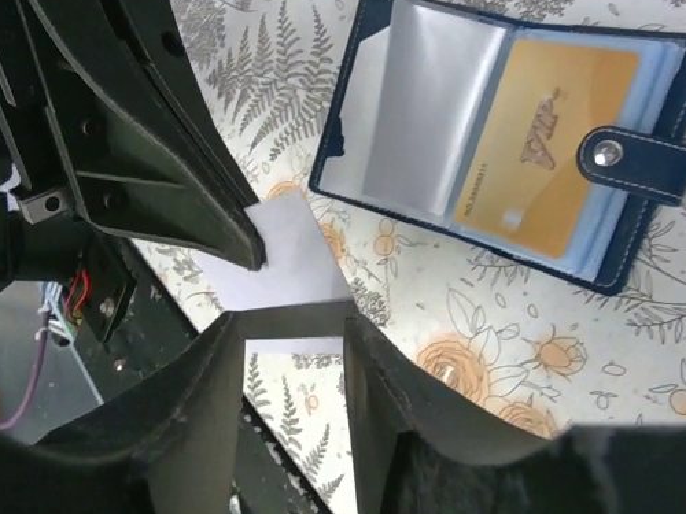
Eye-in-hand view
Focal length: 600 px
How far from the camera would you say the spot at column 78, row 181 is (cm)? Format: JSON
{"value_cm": 21.0}

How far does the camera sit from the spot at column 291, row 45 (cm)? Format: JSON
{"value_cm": 37.6}

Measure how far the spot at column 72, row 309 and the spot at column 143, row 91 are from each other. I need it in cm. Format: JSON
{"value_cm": 40.7}

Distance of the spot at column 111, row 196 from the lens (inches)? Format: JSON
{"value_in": 8.6}

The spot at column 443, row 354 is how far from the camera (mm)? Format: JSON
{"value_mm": 294}

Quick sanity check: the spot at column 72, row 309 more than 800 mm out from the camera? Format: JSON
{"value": false}

